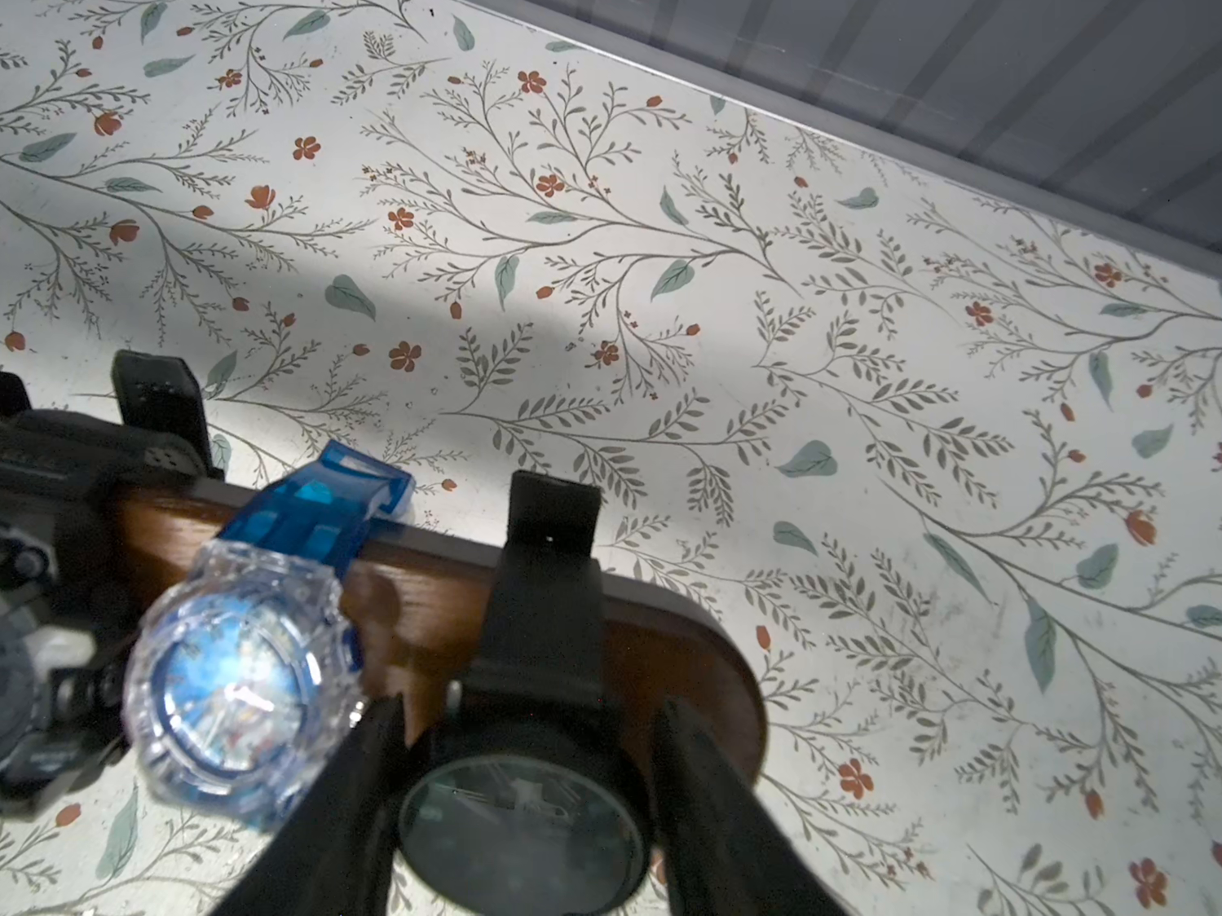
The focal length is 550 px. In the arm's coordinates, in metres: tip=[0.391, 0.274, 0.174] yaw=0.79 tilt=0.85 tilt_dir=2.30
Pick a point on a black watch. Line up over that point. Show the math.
Black watch: pixel (523, 819)
Spot straight below the gripper: (538, 730)
Gap right in the picture ≈ -0.003 m
Gap up in the picture ≈ -0.010 m
Picture right, in the arm's axes = (cos(yaw), sin(yaw)) = (cos(0.79), sin(0.79)) = (0.704, 0.710)
Picture up, in the arm's axes = (-sin(yaw), cos(yaw)) = (-0.710, 0.704)
Move = gap right × picture right + gap up × picture up = -0.003 × (0.704, 0.710) + (-0.010) × (-0.710, 0.704) = (0.005, -0.009) m
Goal = tip + move = (0.391, 0.274) + (0.005, -0.009) = (0.396, 0.265) m
Length of the move = √(0.005² + (-0.009)²) = 0.010 m
Lined up before the move (within 0.02 m)? 0.010 < 0.02, so yes
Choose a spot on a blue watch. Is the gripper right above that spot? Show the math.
Blue watch: pixel (241, 680)
Spot straight below the gripper: (538, 730)
Gap right in the picture ≈ -0.048 m
Gap up in the picture ≈ 0.007 m
Picture right, in the arm's axes = (cos(yaw), sin(yaw)) = (cos(0.79), sin(0.79)) = (0.704, 0.710)
Picture up, in the arm's axes = (-sin(yaw), cos(yaw)) = (-0.710, 0.704)
Move = gap right × picture right + gap up × picture up = -0.048 × (0.704, 0.710) + 0.007 × (-0.710, 0.704) = (-0.039, -0.029) m
Goal = tip + move = (0.391, 0.274) + (-0.039, -0.029) = (0.352, 0.245) m
Length of the move = √((-0.039)² + (-0.029)²) = 0.049 m
Lined up (within 0.02 m)? 0.049 ≥ 0.02, so no
